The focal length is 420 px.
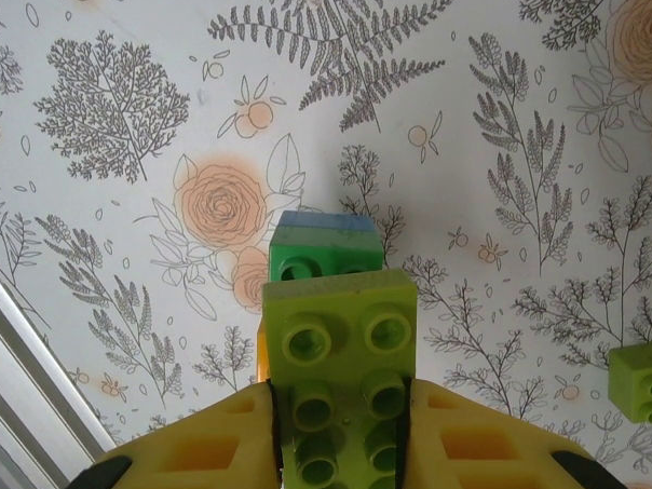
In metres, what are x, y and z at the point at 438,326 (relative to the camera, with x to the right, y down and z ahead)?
(0.056, 0.041, 0.208)

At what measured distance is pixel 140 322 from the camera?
208mm

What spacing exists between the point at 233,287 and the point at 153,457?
0.456ft

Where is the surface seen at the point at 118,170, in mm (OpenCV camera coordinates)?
(-90, -32, 184)

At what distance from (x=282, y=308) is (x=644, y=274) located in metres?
0.20

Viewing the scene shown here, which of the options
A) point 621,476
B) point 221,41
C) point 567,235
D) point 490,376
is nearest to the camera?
point 221,41

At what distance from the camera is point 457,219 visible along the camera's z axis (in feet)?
0.63

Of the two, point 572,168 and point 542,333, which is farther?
point 542,333

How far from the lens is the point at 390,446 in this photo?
91mm

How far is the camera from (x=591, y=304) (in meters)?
0.20

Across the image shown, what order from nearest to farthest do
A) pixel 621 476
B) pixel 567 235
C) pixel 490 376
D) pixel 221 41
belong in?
pixel 221 41
pixel 567 235
pixel 490 376
pixel 621 476

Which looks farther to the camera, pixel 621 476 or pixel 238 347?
pixel 621 476

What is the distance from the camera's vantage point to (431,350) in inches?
8.36

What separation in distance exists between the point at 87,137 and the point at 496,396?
233mm

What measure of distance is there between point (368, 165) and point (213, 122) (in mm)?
68

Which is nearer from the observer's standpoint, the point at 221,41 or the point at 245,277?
the point at 221,41

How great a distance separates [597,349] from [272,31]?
21.7 centimetres

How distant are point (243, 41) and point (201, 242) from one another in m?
0.09

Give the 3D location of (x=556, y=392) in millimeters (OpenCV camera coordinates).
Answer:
(123, 79, 220)

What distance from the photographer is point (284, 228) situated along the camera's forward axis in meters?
0.13

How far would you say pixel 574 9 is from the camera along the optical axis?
16.3cm

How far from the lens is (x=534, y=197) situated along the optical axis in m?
0.19

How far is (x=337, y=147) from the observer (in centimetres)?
18.1
